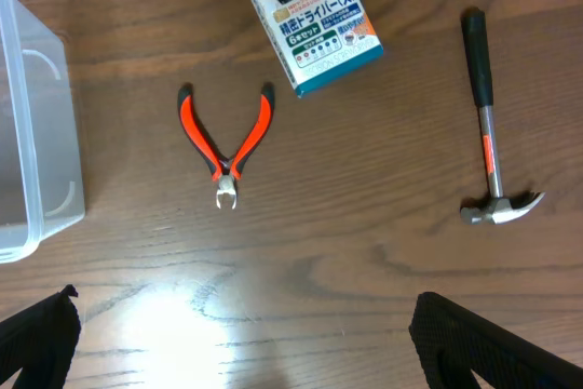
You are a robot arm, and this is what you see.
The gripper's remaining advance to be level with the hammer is 0.195 m.
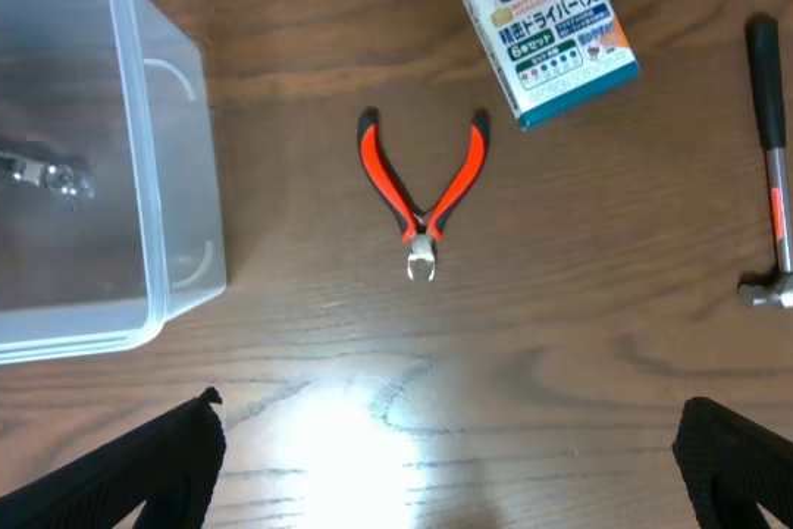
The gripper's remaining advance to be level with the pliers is 0.218 m.
